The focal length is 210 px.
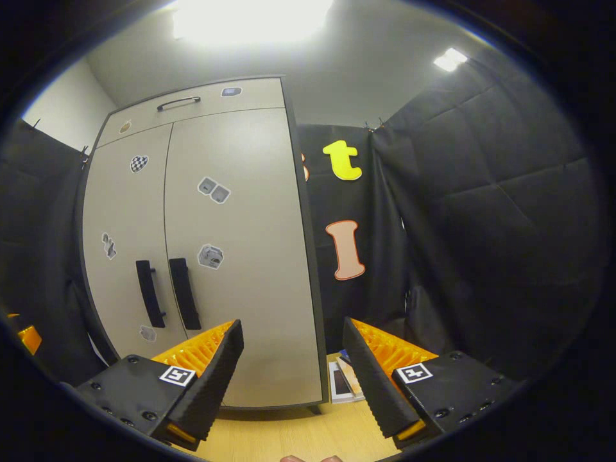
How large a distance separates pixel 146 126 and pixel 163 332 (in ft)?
1.71

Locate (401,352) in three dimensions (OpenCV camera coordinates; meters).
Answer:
(0.054, 0.076, 0.087)

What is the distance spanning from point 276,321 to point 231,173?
30.9 centimetres

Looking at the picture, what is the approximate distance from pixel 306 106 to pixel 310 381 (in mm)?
1458

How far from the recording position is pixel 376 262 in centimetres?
101.2

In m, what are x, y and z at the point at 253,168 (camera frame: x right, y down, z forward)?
(-0.096, -0.127, 0.342)

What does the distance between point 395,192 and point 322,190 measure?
38.5 cm

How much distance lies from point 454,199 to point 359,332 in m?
0.77

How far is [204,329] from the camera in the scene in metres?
0.30

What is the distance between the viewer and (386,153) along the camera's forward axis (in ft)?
3.28

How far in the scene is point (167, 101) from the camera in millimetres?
321

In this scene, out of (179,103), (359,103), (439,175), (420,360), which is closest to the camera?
(420,360)

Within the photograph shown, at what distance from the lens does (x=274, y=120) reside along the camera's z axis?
0.36m

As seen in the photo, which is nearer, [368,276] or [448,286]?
[448,286]

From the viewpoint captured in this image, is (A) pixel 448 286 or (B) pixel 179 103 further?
(A) pixel 448 286

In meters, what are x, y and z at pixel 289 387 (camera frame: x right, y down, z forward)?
(-0.030, 0.377, 0.316)

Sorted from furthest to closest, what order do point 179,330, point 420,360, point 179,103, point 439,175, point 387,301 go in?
1. point 387,301
2. point 439,175
3. point 179,103
4. point 179,330
5. point 420,360

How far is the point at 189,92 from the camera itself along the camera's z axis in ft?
1.09

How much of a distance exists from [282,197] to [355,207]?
744 millimetres

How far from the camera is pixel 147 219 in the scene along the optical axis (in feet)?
0.98

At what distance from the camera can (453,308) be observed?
0.66 meters

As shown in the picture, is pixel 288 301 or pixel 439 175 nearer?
pixel 288 301

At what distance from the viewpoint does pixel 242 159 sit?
341mm
